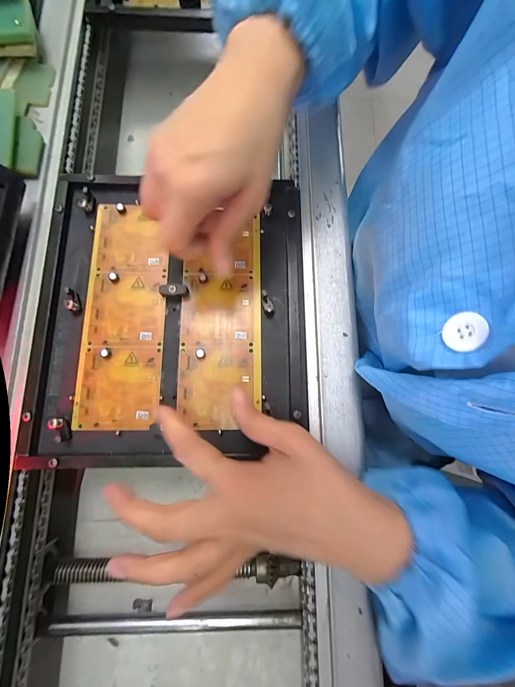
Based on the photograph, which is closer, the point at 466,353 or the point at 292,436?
the point at 466,353

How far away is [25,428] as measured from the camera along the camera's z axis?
23.6 cm

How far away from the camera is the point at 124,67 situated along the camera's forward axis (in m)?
0.46

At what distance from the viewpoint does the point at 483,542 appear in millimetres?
172

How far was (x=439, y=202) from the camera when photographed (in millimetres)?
157

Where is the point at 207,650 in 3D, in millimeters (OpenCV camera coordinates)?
(-53, 325, 310)

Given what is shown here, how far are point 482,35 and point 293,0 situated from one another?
0.311 ft

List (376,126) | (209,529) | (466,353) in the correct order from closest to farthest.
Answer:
(466,353)
(209,529)
(376,126)

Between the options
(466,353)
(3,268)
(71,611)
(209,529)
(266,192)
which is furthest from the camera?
(71,611)

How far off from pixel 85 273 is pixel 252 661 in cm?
42.9

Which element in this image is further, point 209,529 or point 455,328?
point 209,529

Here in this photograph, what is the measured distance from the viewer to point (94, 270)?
0.28 meters

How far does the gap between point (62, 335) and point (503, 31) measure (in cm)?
34.2

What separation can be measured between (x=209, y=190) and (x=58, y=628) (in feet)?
1.33

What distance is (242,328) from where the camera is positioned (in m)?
0.27

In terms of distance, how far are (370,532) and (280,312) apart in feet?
0.59

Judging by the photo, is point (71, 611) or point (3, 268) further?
point (71, 611)

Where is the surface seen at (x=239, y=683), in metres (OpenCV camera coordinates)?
(-0.018, 0.348, 0.299)

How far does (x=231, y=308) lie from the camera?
275 millimetres

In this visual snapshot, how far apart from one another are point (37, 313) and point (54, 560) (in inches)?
9.88

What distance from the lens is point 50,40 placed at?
1.022ft

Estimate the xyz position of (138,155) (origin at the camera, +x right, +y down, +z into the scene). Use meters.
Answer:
(-0.175, -0.276, 0.430)

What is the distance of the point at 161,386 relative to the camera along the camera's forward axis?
0.26m
